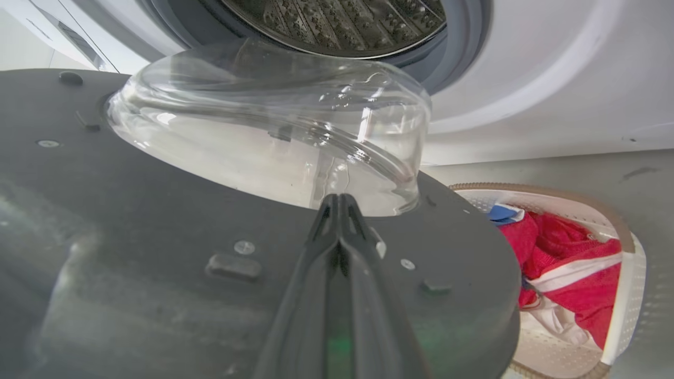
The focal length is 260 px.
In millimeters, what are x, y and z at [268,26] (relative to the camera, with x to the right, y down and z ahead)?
(-107, -258, 418)

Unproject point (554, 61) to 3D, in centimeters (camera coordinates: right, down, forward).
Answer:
(18.8, -10.7, 21.5)

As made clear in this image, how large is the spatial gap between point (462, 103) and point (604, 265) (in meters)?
0.299

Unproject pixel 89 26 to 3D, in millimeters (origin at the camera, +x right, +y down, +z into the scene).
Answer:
(-278, -180, 280)

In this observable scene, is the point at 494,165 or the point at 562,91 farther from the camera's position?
the point at 494,165

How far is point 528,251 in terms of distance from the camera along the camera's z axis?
418 millimetres

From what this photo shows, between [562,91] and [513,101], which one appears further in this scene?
[513,101]

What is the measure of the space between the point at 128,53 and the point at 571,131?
1.890 ft

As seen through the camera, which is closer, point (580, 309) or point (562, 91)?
point (562, 91)

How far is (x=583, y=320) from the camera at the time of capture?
13.82 inches

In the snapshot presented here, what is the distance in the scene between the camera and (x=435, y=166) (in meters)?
0.637

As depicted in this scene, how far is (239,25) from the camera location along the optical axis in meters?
0.375

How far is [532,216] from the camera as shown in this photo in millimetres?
440

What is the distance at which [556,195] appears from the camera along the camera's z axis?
12.93 inches

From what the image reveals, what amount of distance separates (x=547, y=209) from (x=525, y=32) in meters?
0.310

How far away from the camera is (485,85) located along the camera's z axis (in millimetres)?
279

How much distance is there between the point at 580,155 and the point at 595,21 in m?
0.341

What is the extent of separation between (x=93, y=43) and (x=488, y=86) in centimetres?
48.0

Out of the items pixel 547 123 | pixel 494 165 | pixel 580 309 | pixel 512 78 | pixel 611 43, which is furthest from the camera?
pixel 494 165

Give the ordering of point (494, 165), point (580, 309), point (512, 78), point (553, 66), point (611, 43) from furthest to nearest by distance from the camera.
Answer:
point (494, 165) > point (580, 309) > point (512, 78) > point (553, 66) > point (611, 43)

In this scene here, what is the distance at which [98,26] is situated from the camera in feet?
0.912

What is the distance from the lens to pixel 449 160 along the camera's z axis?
555mm

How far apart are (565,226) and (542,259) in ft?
0.220
